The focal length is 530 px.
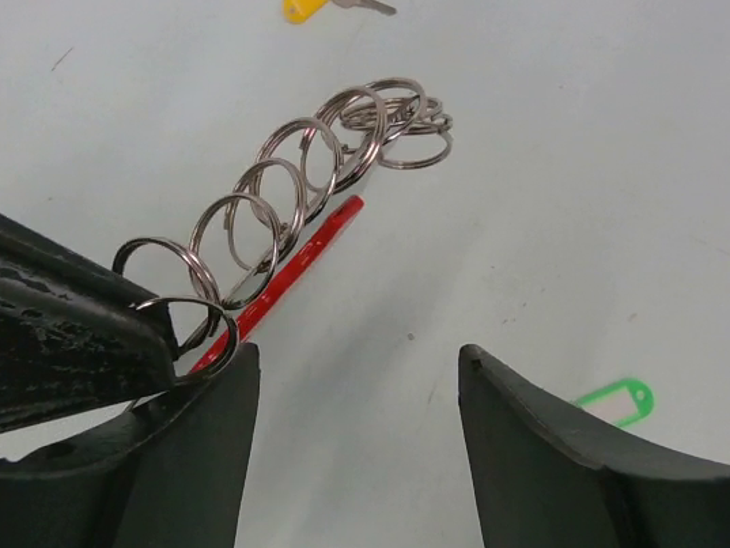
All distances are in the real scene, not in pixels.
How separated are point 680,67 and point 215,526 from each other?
441 mm

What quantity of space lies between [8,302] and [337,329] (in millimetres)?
246

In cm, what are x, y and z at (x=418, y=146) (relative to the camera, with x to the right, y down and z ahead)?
(3.6, -8.7, 36.9)

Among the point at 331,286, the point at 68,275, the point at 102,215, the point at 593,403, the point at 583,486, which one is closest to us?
the point at 583,486

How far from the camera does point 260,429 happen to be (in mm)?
293

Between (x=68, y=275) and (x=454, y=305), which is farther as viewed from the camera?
(x=454, y=305)

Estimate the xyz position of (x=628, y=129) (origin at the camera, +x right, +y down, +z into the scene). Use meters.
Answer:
(0.184, -0.100, 0.374)

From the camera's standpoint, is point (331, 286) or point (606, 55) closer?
point (331, 286)

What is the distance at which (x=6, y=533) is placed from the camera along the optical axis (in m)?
0.048

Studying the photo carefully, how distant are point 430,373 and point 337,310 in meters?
0.066

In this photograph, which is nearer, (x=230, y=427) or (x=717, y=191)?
(x=230, y=427)

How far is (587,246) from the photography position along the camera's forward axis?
33.7cm

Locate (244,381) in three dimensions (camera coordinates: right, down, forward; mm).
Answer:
(-30, 26, 130)

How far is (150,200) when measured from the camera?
1.158 feet

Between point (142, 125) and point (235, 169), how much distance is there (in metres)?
0.080

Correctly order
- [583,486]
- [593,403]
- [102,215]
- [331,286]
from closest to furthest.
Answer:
1. [583,486]
2. [593,403]
3. [331,286]
4. [102,215]

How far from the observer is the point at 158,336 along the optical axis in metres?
0.094

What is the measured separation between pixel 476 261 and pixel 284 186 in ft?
0.442

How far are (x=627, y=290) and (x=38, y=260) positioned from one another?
1.056 ft

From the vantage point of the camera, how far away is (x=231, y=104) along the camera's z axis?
0.385 m

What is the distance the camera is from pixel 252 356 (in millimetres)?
140

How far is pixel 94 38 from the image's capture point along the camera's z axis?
41.2 centimetres

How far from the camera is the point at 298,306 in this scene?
0.323m
